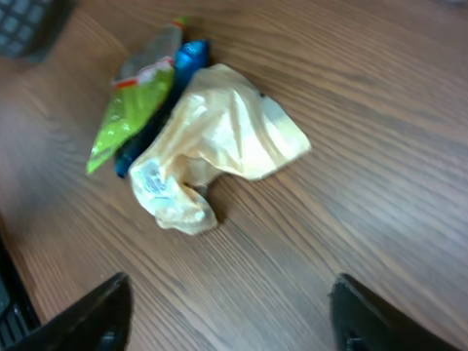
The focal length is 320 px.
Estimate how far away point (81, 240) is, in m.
0.428
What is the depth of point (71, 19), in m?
0.548
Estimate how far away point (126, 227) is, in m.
0.396
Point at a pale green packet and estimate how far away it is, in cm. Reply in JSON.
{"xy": [142, 82], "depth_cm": 34.7}
